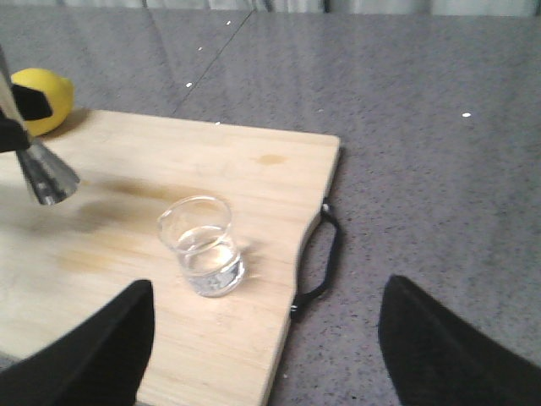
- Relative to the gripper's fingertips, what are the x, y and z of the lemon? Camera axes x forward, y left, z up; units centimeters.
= [32.5, 23.0, 14.3]
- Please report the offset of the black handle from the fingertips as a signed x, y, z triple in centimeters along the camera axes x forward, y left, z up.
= [17.6, -2.0, -4.3]
